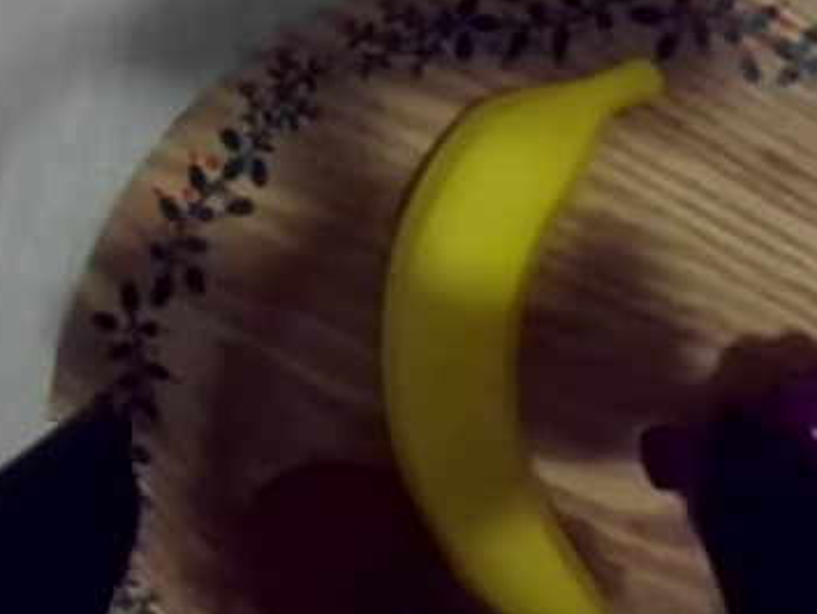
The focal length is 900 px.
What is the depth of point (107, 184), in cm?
24.3
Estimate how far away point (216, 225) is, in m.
0.232
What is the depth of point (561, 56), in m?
0.224
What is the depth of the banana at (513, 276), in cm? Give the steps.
Physical size ≈ 12.5 cm
Edge pixels: (484, 605), (531, 88)
Size in the image = √((531 − 484)² + (605 − 88)²) = 519 px
Depth = focal length × physical size ÷ size in the image = 900 × 12.5 ÷ 519 = 21.7 cm
